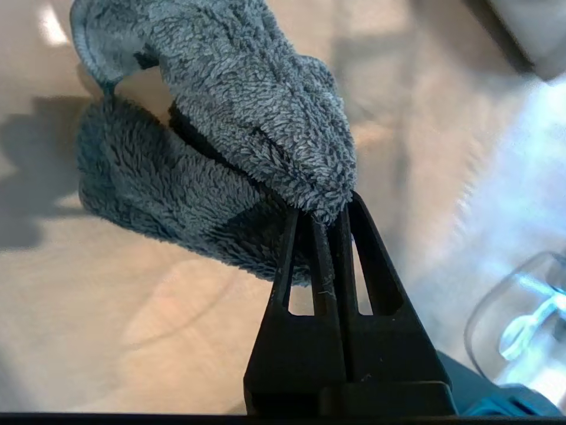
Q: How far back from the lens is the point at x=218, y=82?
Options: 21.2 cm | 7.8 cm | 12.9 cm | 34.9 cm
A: 12.9 cm
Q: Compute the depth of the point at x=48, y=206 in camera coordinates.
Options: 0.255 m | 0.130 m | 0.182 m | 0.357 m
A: 0.255 m
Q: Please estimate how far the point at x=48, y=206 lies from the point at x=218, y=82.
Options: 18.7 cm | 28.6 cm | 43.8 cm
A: 18.7 cm
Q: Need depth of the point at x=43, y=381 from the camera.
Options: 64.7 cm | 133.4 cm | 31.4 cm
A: 31.4 cm
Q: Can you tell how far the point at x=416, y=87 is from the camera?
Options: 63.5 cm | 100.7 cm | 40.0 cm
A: 40.0 cm
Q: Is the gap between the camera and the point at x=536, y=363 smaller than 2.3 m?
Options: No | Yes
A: Yes
